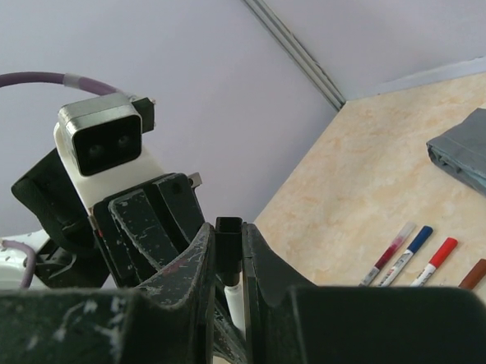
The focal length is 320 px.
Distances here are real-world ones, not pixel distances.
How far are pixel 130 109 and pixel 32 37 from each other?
0.69 m

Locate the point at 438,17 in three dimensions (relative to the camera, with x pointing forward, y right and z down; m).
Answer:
(0.582, 0.354, -0.297)

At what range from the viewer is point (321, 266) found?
1.771 feet

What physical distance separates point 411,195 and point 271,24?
60.2 centimetres

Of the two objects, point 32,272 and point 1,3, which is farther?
point 1,3

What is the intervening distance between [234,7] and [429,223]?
70.6 cm

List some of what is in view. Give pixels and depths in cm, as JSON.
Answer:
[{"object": "brown-red cap", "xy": [476, 273], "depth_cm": 34.3}, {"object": "folded grey cloth", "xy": [471, 151], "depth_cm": 43.5}, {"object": "black cap", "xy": [228, 232], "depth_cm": 14.0}]

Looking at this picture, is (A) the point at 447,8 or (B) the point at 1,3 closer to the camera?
(A) the point at 447,8

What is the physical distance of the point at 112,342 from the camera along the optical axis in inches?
1.25

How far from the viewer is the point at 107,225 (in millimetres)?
192

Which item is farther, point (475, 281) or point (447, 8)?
point (447, 8)

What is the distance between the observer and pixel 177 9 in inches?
31.06

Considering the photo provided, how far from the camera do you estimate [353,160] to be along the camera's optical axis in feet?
2.23

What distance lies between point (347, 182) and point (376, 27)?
341 millimetres

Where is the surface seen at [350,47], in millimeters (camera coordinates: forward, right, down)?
(784, 262, -327)

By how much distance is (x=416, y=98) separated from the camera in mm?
665

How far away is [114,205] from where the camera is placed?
186mm

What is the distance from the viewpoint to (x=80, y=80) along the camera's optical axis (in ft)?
0.71
